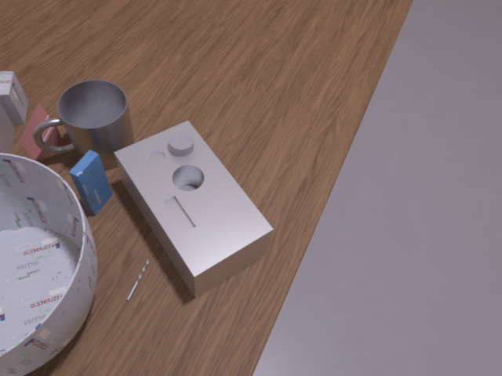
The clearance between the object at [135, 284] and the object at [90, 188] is 9.5 centimeters.
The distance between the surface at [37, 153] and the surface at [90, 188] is 13.4 centimeters.
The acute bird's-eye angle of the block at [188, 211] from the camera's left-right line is 55°.
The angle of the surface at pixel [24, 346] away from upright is 0°.
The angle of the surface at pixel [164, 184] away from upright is 90°.
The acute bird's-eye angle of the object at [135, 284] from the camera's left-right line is 71°.
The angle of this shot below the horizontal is 57°.
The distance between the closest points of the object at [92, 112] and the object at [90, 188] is 3.1 centimeters.
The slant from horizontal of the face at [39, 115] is 46°.
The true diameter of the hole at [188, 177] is 3.8 centimeters.
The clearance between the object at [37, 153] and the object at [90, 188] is 9.8 centimeters.
